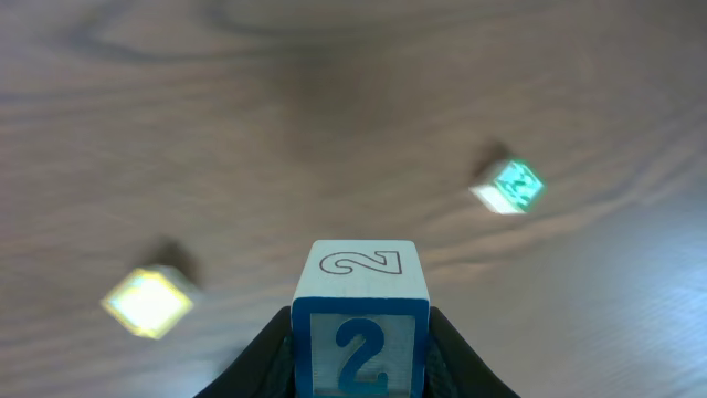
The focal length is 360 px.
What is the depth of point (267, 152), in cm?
25.8
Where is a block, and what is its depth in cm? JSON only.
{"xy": [361, 297], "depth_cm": 7.4}
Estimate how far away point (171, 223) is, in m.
0.243
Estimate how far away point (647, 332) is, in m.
0.299
